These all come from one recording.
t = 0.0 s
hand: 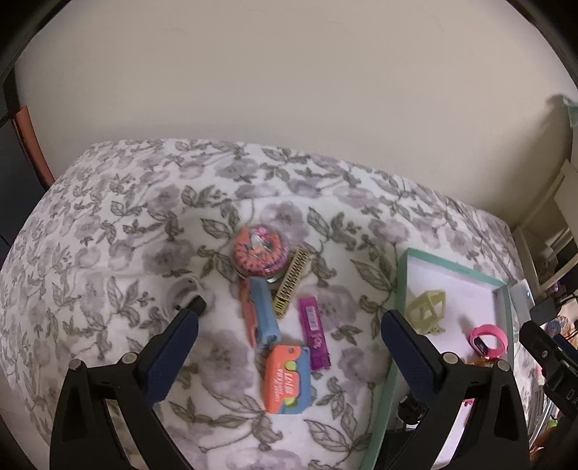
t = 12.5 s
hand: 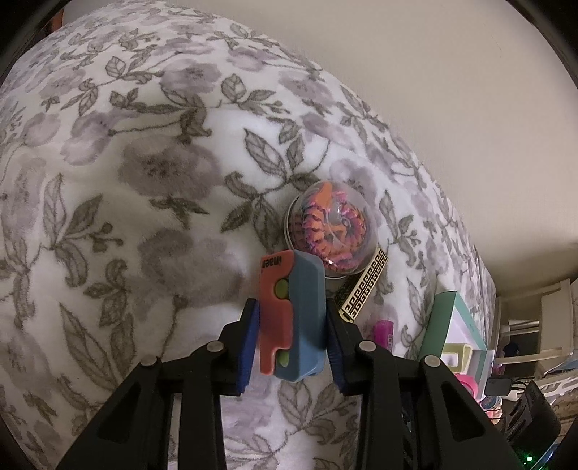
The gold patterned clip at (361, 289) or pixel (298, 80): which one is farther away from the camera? Pixel (298, 80)
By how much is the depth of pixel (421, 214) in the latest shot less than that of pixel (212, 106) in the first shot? 12.5 centimetres
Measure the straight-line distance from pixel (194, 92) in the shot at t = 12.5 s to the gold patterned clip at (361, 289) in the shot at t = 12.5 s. 22.3 centimetres
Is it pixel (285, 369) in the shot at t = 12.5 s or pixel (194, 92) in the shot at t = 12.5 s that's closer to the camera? Pixel (285, 369) in the shot at t = 12.5 s
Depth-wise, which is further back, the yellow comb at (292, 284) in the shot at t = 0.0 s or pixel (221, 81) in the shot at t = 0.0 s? Pixel (221, 81) in the shot at t = 0.0 s
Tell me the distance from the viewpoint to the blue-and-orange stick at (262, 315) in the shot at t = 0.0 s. 19.6 centimetres
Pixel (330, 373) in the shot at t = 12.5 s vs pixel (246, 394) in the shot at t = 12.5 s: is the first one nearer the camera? No
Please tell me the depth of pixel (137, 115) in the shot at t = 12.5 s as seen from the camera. 12.6 centimetres
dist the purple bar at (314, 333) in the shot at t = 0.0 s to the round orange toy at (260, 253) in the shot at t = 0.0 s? 10.6 centimetres
